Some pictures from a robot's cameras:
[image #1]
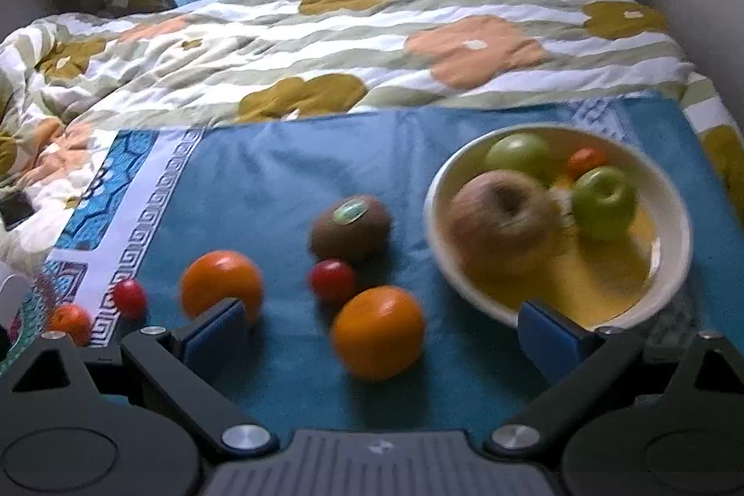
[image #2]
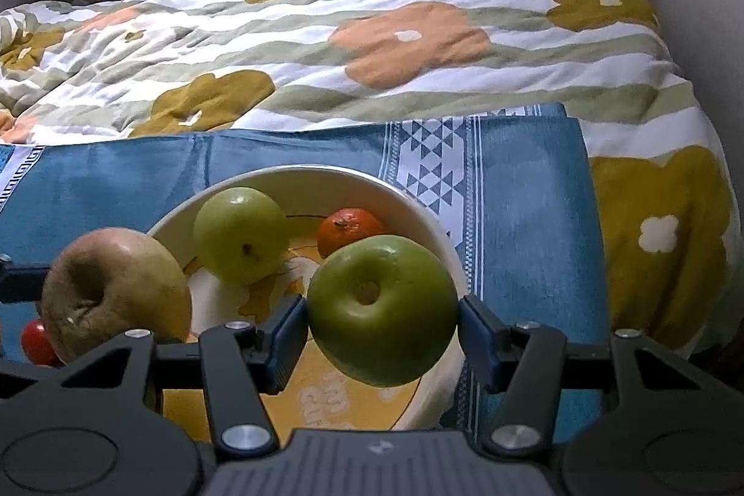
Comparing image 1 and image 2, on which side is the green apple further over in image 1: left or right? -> right
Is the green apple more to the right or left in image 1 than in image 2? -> right
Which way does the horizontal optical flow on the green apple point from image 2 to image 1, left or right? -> right
